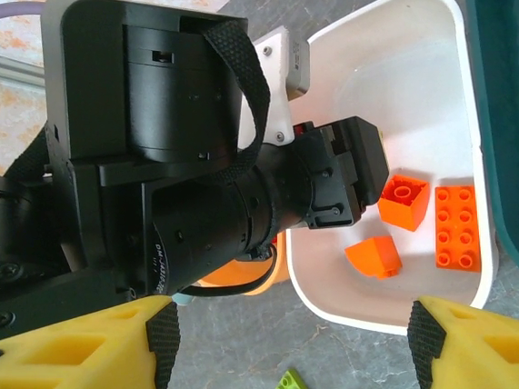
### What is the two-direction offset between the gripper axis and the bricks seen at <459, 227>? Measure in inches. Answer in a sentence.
To center the bricks seen at <459, 227> on the tool axis, the gripper moves 5.0 inches to the right and 3.0 inches down.

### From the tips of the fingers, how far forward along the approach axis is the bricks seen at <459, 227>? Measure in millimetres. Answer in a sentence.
Counting only the direction the gripper points, the bricks seen at <459, 227> is ahead of the jaw tips by 155 millimetres.

